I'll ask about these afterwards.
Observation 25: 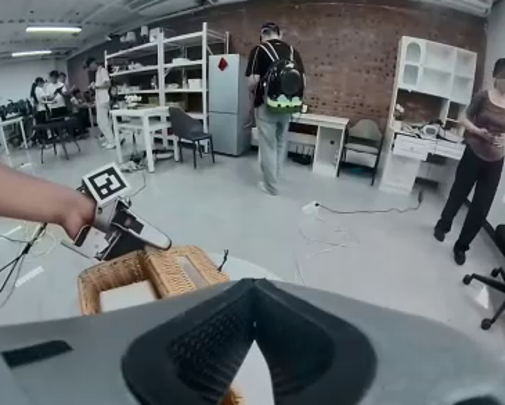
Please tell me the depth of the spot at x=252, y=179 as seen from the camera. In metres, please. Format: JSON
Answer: {"answer_m": 2.52}
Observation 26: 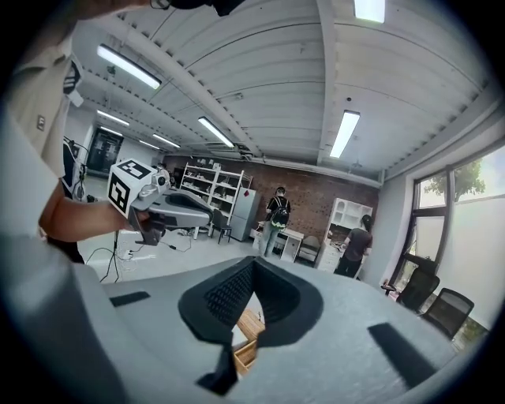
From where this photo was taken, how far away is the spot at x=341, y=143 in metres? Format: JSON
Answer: {"answer_m": 1.56}
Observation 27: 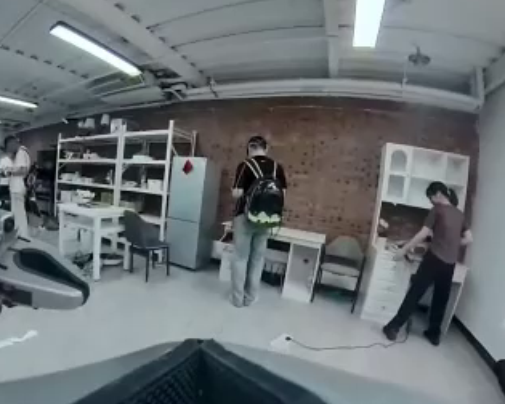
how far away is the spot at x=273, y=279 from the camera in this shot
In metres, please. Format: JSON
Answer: {"answer_m": 3.22}
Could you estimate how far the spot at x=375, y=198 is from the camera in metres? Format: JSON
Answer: {"answer_m": 2.99}
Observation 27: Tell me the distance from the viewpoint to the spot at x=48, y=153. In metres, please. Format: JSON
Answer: {"answer_m": 4.46}
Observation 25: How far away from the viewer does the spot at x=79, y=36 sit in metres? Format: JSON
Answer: {"answer_m": 3.88}
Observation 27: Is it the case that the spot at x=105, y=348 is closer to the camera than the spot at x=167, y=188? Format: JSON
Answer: {"answer": true}
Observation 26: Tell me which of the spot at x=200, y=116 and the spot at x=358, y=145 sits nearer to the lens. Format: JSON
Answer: {"answer": "spot at x=358, y=145"}
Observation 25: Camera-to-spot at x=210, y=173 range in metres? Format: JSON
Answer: {"answer_m": 2.62}
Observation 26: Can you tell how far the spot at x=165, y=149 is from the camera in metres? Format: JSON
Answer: {"answer_m": 5.47}
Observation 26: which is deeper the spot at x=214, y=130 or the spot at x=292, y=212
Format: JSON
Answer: {"answer": "spot at x=292, y=212"}
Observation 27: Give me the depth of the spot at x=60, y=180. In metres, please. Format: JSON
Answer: {"answer_m": 4.06}
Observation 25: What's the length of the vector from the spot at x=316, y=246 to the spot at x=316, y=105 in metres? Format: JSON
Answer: {"answer_m": 2.25}
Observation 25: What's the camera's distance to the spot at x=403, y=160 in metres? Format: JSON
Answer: {"answer_m": 2.09}
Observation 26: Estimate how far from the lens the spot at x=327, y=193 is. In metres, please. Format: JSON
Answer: {"answer_m": 3.02}
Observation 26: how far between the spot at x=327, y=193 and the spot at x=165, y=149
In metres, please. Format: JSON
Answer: {"answer_m": 7.77}
